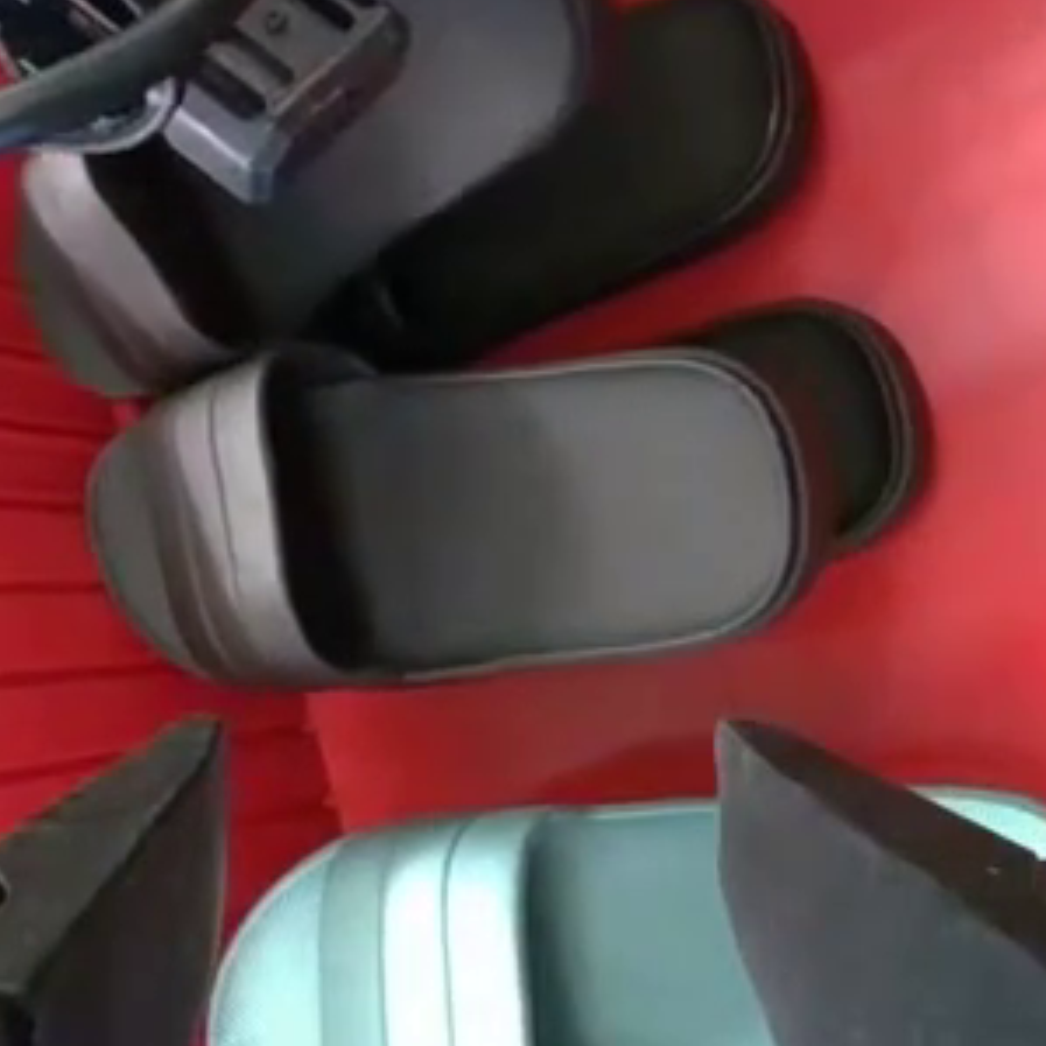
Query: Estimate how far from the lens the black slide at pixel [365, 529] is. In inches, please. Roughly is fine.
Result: approximately 13 inches
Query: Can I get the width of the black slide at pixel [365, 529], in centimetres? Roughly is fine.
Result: approximately 8 centimetres
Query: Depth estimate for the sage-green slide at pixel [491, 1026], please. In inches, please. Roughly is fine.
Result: approximately 11 inches
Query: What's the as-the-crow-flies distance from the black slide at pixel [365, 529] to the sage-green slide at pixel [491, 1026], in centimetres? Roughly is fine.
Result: approximately 14 centimetres
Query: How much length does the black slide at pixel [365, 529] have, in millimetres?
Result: approximately 266 millimetres
